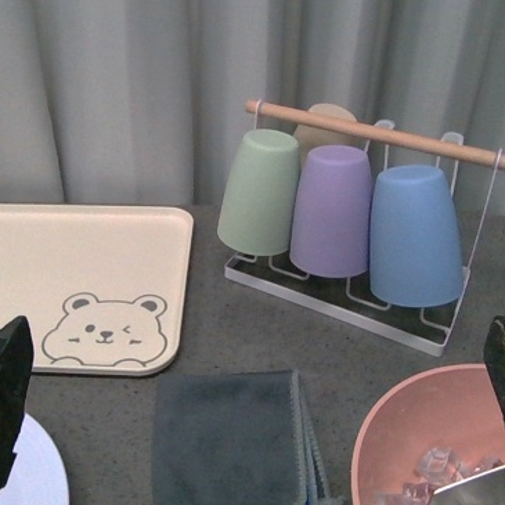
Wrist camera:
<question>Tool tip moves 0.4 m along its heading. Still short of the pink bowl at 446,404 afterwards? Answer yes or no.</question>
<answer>no</answer>
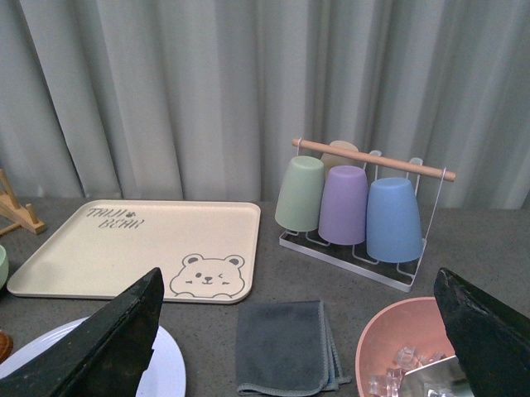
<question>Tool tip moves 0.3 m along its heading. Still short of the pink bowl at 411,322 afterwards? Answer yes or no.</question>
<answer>no</answer>
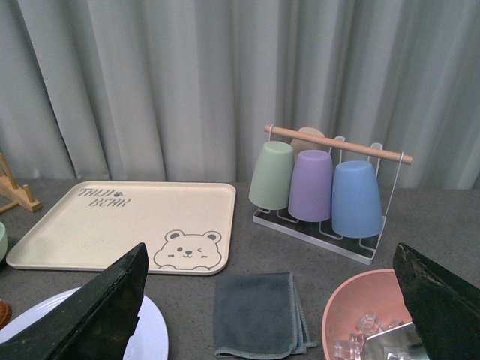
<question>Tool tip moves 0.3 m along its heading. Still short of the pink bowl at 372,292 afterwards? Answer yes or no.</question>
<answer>no</answer>
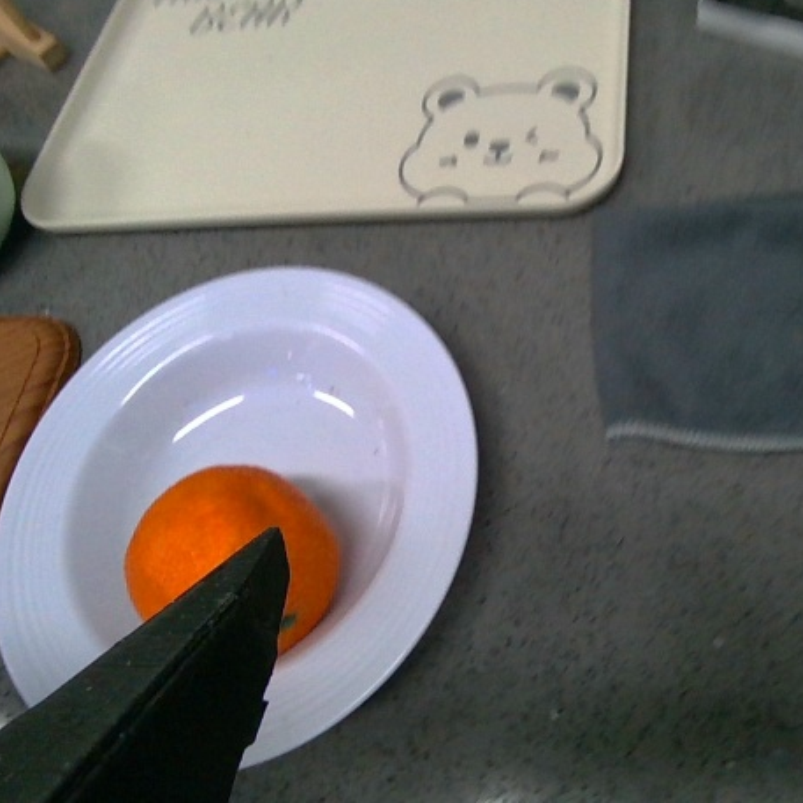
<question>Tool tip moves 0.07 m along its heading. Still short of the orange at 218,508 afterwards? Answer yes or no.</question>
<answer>yes</answer>
